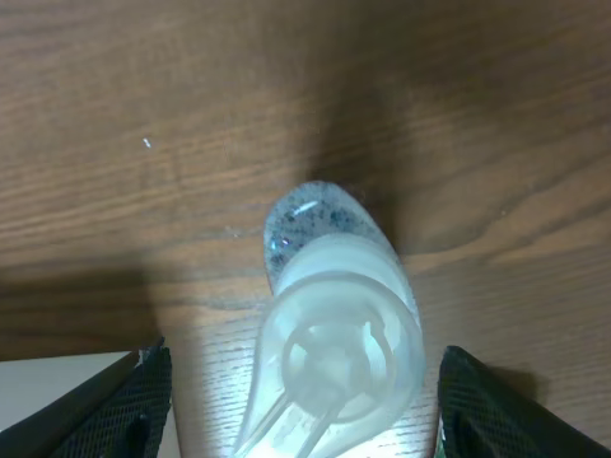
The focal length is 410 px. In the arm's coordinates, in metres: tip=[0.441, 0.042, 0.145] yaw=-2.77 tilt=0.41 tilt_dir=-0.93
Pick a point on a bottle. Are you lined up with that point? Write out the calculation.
Bottle: at (339, 360)
Where the gripper would land: (299, 378)
Error right in the picture ≈ 0.010 m
Error up in the picture ≈ 0.008 m
Picture right, in the arm's axes = (cos(yaw), sin(yaw)) = (cos(-2.77), sin(-2.77)) = (-0.932, -0.363)
Picture up, in the arm's axes = (-sin(yaw), cos(yaw)) = (0.363, -0.932)
Move = error right · picture right + error up · picture up = 0.010 · (-0.932, -0.363) + 0.008 · (0.363, -0.932) = (-0.006, -0.011) m
New position = tip + move = (0.441, 0.042) + (-0.006, -0.011) = (0.435, 0.031) m
Distance to move = √((-0.006)² + (-0.011)²) = 0.013 m
Lined up (within 0.02 m)? 0.013 < 0.02, so yes
